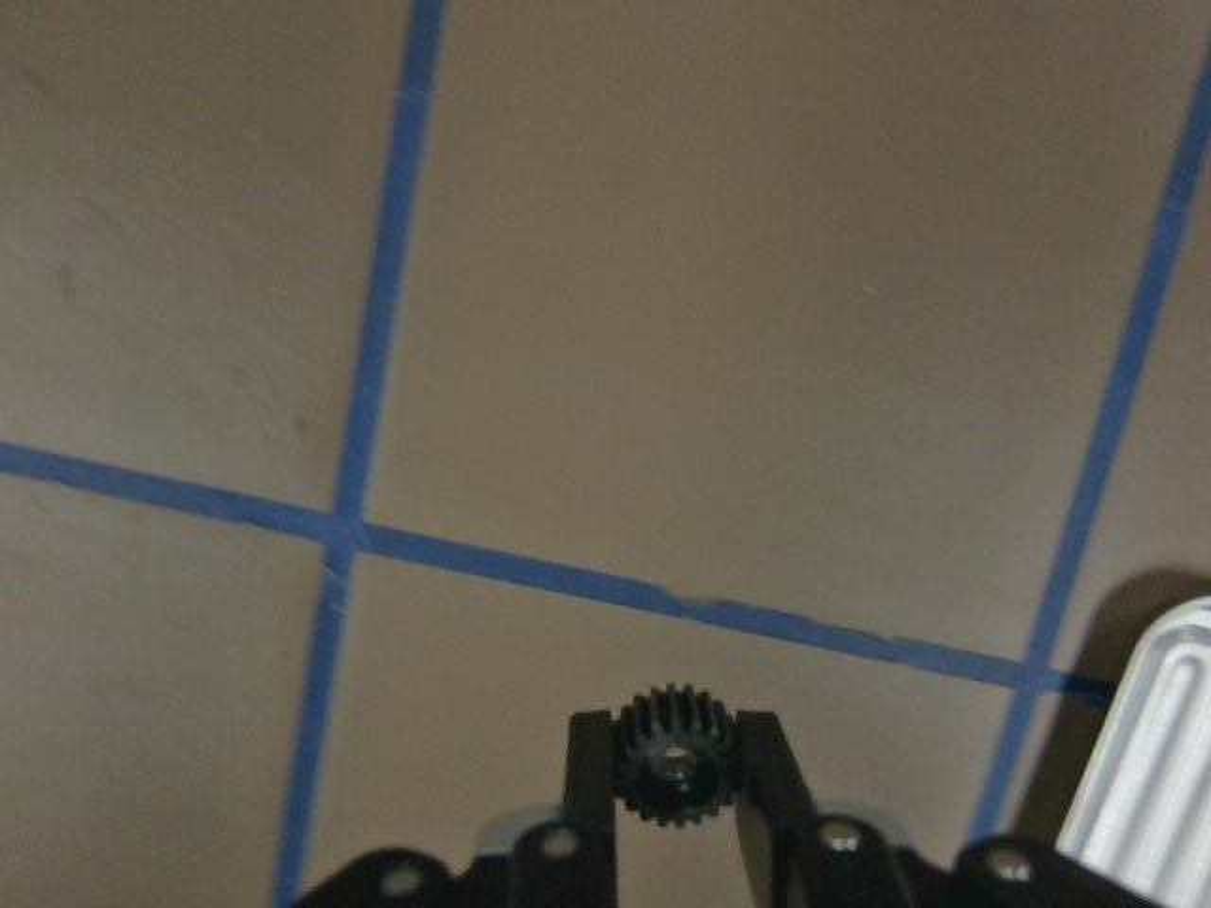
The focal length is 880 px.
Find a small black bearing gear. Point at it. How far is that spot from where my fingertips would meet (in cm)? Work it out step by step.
Where the fingertips would meet: at (674, 770), depth ≈ 16.0 cm
Small black bearing gear: at (674, 736), depth ≈ 14.3 cm
Forward = object depth − fingertip depth = 14.3 − 16.0 = -1.7 cm
Right of the fingertips ≈ -0.1 cm
Down from the fingertips ≈ -1.2 cm
Total distance = √(forward² + right² + down²) = √((-1.7)² + (-0.1)² + (-1.2)²) = 2.1 cm
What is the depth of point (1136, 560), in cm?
30.1
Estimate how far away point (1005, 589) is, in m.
0.301
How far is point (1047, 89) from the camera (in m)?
0.269
